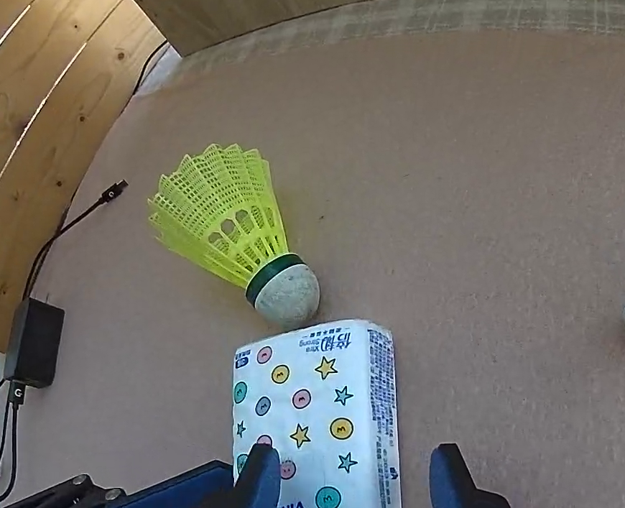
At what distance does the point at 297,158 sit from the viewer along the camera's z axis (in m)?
0.23

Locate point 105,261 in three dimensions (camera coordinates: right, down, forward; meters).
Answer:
(-0.160, 0.000, 0.318)

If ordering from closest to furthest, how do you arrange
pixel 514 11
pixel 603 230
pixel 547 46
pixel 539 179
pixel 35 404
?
pixel 603 230 < pixel 539 179 < pixel 547 46 < pixel 514 11 < pixel 35 404

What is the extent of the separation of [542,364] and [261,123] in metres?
0.21

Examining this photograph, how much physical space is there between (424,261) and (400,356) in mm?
36

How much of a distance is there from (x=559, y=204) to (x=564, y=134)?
0.03 meters

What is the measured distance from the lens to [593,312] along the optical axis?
4.54 inches

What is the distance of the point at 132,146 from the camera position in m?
0.39

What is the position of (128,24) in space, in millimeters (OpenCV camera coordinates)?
(-224, -288, 455)

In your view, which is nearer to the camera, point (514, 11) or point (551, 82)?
point (551, 82)

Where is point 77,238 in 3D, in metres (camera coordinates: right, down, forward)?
(-0.221, -0.024, 0.379)

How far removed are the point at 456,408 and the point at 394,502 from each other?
0.117 feet

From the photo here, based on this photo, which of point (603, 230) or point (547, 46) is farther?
point (547, 46)

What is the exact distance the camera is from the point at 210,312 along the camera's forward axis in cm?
21.5

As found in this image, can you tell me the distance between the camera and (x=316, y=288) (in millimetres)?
170

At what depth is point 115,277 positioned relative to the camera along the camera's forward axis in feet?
0.97

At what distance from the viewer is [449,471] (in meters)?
0.09

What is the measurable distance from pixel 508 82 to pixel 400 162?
0.206 feet

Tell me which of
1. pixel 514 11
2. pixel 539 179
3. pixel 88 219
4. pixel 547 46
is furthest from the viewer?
pixel 88 219

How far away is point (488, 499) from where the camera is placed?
0.259 ft

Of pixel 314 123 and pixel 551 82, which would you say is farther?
pixel 314 123

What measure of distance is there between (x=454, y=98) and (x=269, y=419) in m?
0.16

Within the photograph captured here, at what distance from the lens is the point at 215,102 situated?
32.3 cm
